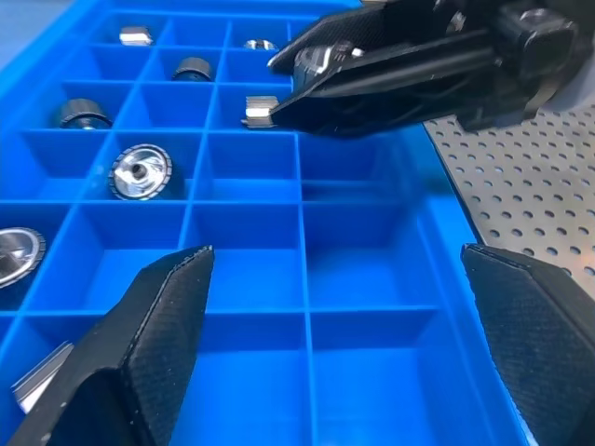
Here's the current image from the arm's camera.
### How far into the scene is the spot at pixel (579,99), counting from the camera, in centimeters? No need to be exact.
approx. 13 cm

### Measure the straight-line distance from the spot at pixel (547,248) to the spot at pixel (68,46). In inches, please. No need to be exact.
approx. 13 in

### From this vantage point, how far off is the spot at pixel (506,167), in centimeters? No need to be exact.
approx. 29 cm

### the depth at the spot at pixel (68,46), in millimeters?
approx. 240 mm

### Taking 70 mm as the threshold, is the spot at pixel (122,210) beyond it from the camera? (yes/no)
yes

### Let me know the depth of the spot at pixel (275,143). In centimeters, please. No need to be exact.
approx. 21 cm

